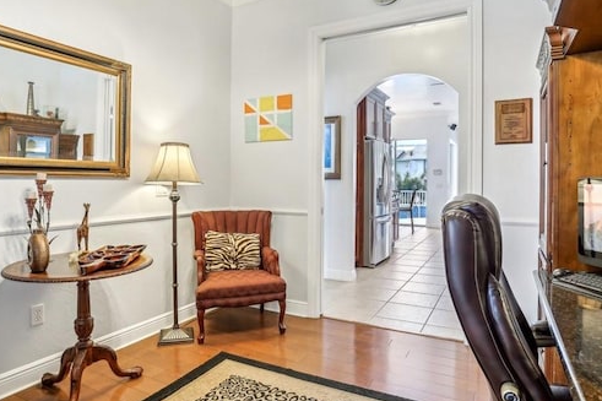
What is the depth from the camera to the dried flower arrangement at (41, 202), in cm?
214.5
